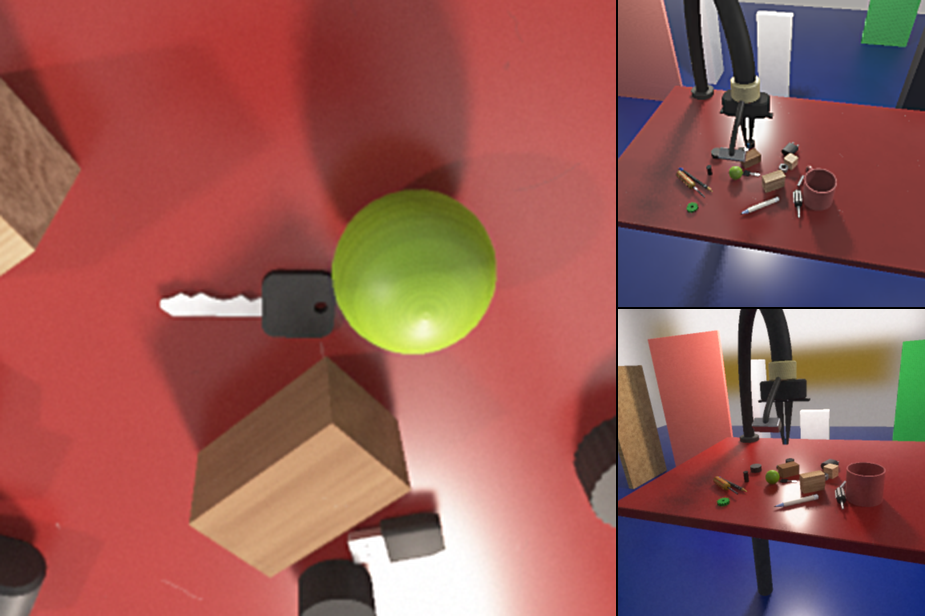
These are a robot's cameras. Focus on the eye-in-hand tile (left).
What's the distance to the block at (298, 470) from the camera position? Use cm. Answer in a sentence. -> The distance from the camera to the block at (298, 470) is 20.4 centimetres.
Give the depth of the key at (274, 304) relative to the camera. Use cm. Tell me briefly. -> The depth of the key at (274, 304) is 20.8 centimetres.
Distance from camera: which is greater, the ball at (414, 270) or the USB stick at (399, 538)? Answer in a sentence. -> Ranking the ball at (414, 270) and the USB stick at (399, 538) by depth, the farther comes out as the USB stick.
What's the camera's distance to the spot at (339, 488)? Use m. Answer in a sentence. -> The camera is separated from the spot at (339, 488) by 0.208 metres.
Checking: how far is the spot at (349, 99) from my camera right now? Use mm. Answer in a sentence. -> Measured from the camera, the spot at (349, 99) is 182 millimetres away.
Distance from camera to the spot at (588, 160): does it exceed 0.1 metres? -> Yes.
